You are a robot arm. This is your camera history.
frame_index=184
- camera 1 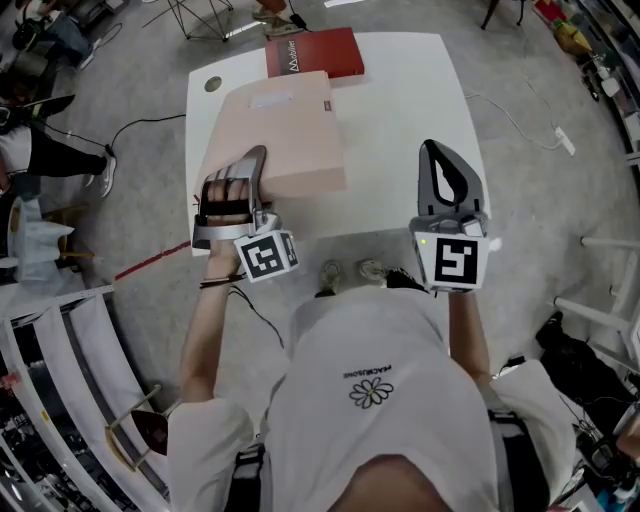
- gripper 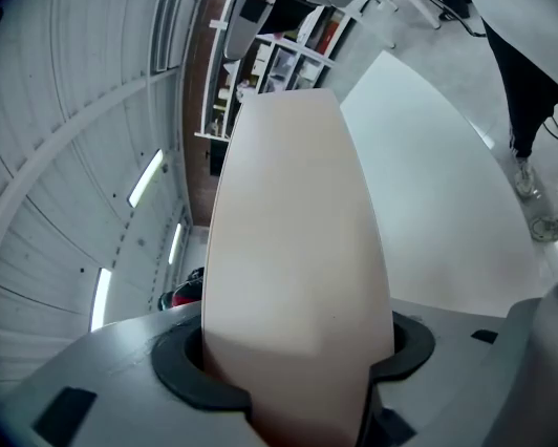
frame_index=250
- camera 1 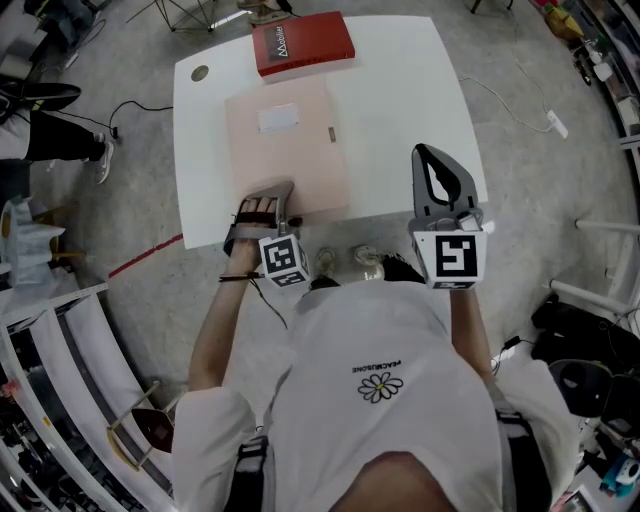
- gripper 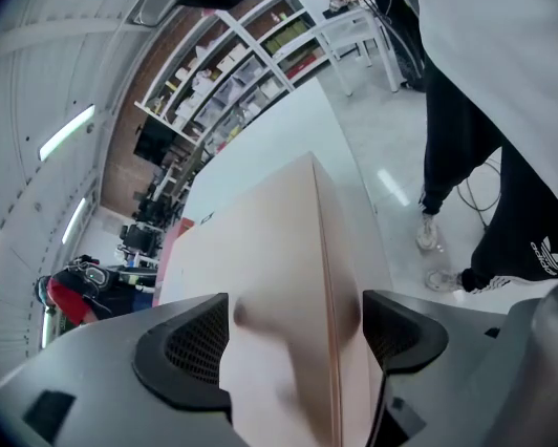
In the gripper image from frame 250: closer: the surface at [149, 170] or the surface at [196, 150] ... surface at [196, 150]
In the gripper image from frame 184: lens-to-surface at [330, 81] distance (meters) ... 2.00
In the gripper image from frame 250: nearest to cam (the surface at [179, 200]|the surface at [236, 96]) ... surface at [236, 96]
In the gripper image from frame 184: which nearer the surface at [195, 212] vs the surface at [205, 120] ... surface at [205, 120]
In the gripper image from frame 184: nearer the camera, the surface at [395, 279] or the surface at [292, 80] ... surface at [395, 279]
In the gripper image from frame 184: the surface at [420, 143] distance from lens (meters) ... 0.19
